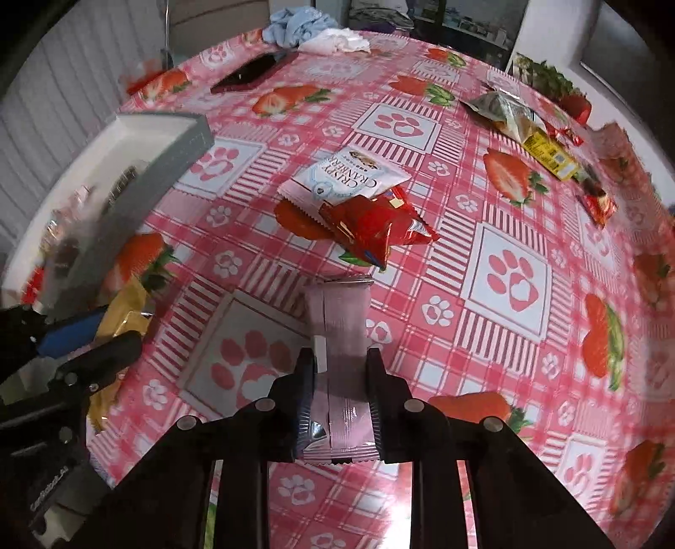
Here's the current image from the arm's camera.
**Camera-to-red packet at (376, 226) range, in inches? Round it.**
~5 inches.

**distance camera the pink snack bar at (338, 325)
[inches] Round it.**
~5 inches.

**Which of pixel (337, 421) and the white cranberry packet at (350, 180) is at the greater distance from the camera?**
The white cranberry packet at (350, 180).

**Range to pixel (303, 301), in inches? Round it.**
~5 inches.

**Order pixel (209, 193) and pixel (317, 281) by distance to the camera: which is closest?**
Pixel (317, 281).

